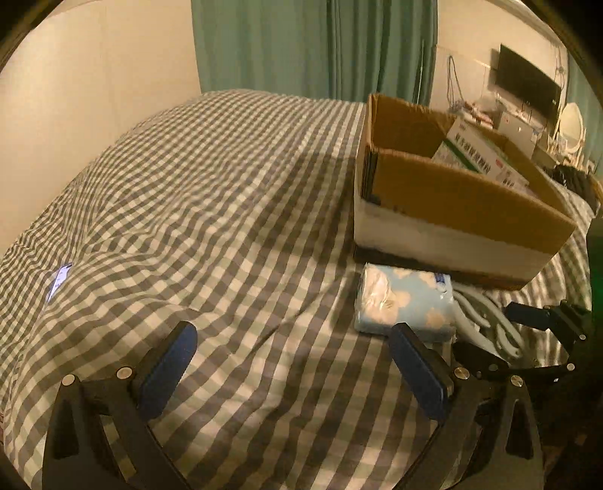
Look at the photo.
Operator: Do you think the spot at pixel (x=230, y=248) or the spot at pixel (x=151, y=216) is closer to the camera?
Robot: The spot at pixel (x=230, y=248)
Operator: From where the camera stands, is the spot at pixel (x=169, y=215) or the spot at pixel (x=213, y=417) closer?
Robot: The spot at pixel (x=213, y=417)
Operator: Please tell me the depth of the spot at pixel (x=318, y=207) as seen from the camera. [millimetres]
Robot: 243 mm
Operator: What's the camera depth reading for the checked bedcover @ (x=226, y=189)? [millimetres]
Robot: 267 mm
Operator: What's the distance between the checked bedcover @ (x=226, y=189) and the spot at pixel (x=169, y=215)? [millimetres]
Robot: 76 mm
Operator: Are the camera and the spot at pixel (x=369, y=286) separated by more than 60 mm?
Robot: Yes
